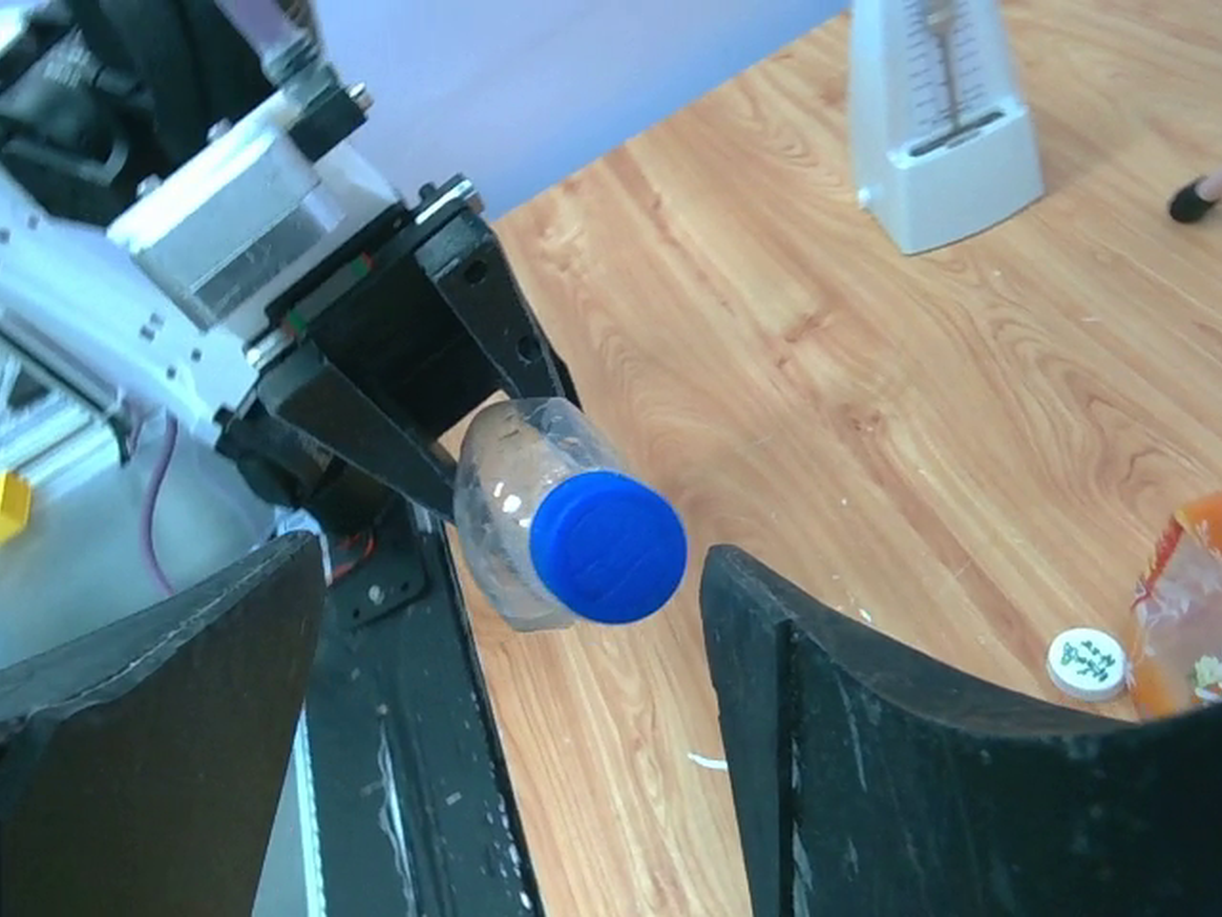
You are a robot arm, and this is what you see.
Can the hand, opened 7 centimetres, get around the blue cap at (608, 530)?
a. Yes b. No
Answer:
a
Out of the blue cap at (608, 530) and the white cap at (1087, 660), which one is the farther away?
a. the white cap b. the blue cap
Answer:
a
